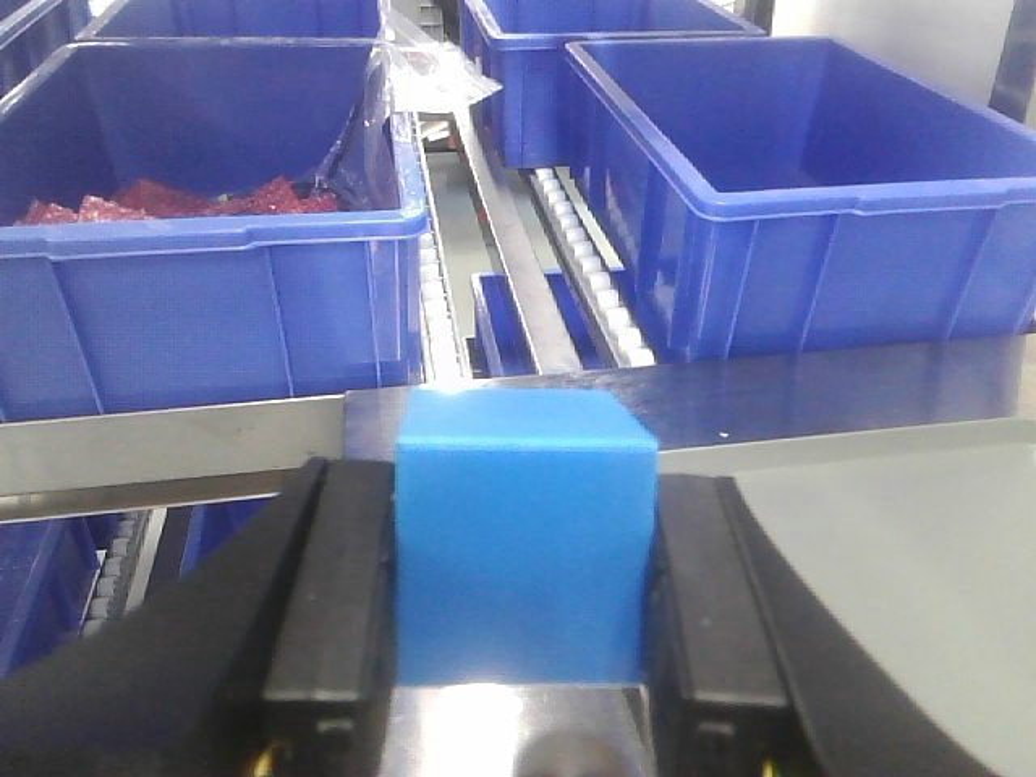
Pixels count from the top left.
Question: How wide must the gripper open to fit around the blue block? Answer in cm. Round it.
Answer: 3

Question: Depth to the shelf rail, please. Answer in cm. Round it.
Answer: 60

